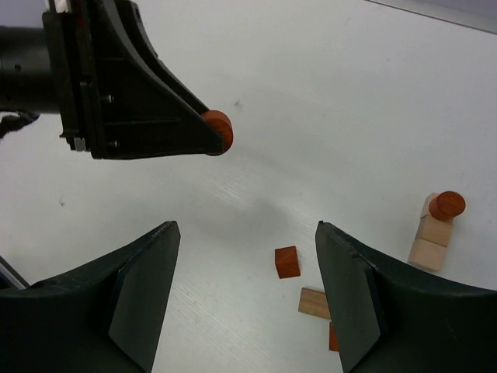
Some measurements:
<question>how much further does the gripper need to advance to be level with the red cube near (x=286, y=263)</question>
<answer>105 millimetres.</answer>
<question>Distance from the jaw tips to the wood block tower near (x=434, y=234) along the approach axis?</question>
<answer>110 millimetres.</answer>
<question>Left or right of the gripper: the tan flat block near (x=315, y=303)?</question>
<answer>Right.</answer>
<question>What is the forward (approach-axis) distance from the jaw tips to the tan flat block near (x=315, y=303)?</question>
<answer>58 millimetres.</answer>
<question>Which way to the wood block tower near (x=434, y=234) from the tool tip, left or right?</question>
<answer>Right.</answer>
